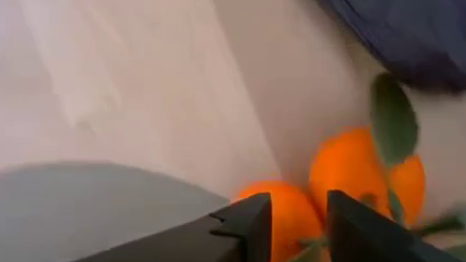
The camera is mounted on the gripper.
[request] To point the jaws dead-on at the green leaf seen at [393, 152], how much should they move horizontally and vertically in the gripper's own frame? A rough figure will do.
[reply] 4 cm right and 1 cm up
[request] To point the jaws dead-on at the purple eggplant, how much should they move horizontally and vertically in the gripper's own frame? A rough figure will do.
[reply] 5 cm right and 5 cm up
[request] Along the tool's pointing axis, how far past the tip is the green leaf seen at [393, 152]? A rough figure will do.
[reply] 3 cm
